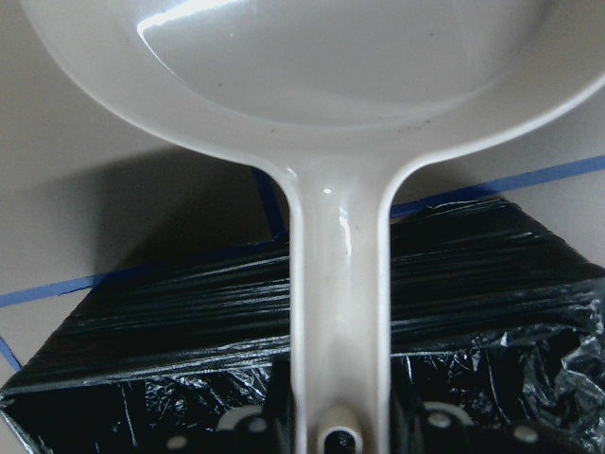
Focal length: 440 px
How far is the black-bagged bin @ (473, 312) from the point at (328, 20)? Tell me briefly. Straight line: 146 millimetres.
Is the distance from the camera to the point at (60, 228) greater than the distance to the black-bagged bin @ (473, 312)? Yes
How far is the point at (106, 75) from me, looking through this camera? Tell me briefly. 163 millimetres, roughly.
